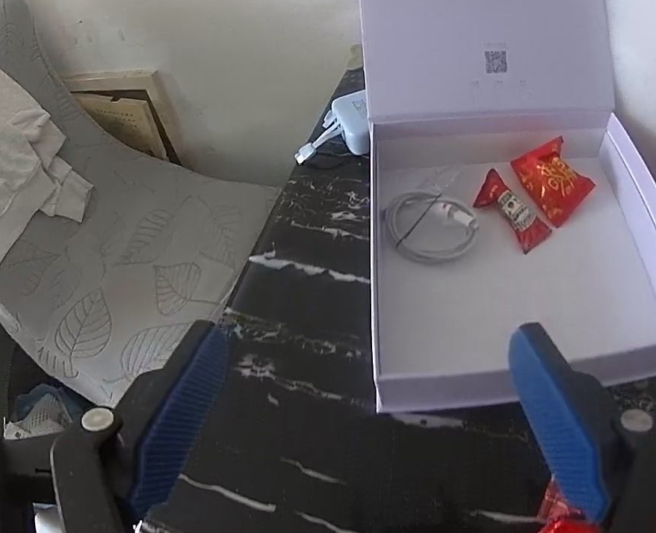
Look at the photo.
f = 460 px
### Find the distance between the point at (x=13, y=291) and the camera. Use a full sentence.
The distance between the lens and the point at (x=13, y=291) is 0.659 meters.

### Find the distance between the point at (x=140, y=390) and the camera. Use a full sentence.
The distance between the lens and the point at (x=140, y=390) is 0.089 meters.

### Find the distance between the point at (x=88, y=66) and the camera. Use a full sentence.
The distance between the lens and the point at (x=88, y=66) is 0.831 meters.

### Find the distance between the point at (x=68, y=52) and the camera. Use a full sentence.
The distance between the lens and the point at (x=68, y=52) is 0.812 meters.

